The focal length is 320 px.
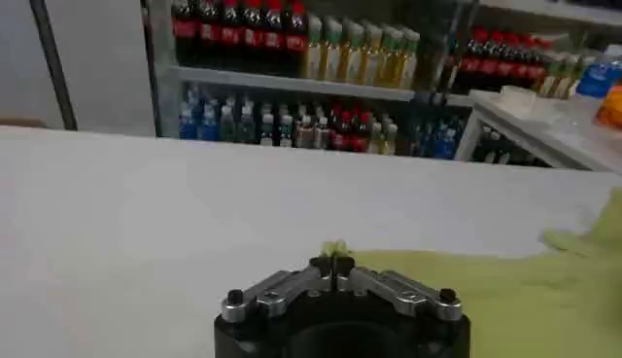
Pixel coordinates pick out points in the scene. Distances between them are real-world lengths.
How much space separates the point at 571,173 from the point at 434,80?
0.649 metres

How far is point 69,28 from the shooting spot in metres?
1.479

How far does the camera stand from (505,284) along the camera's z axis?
0.980 ft

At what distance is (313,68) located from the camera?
1.150 meters

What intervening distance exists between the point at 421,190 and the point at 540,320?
213mm

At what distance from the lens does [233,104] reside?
4.029 feet

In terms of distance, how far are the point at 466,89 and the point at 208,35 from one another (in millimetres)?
966

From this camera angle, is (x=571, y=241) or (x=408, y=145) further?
(x=408, y=145)

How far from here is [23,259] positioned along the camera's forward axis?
10.30 inches

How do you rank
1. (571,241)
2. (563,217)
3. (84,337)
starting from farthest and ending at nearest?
(563,217) → (571,241) → (84,337)

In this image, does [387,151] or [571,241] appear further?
[387,151]

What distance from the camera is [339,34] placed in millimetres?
1119

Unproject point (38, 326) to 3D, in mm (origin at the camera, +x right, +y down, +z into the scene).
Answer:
(-186, 97, 217)

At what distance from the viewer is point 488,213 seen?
0.420 metres

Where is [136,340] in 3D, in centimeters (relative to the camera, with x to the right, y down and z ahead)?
(-12.0, 10.7, 21.7)

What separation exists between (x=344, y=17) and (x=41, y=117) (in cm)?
161.8

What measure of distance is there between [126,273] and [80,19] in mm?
1721

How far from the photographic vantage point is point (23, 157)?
387 mm

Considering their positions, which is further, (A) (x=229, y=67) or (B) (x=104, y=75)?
(B) (x=104, y=75)

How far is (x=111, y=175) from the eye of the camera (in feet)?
1.243

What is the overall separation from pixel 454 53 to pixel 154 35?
0.958m

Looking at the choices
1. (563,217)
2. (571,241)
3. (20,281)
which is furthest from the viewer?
(563,217)

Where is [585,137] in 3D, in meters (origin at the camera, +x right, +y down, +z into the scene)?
(0.696, -0.116, 0.809)
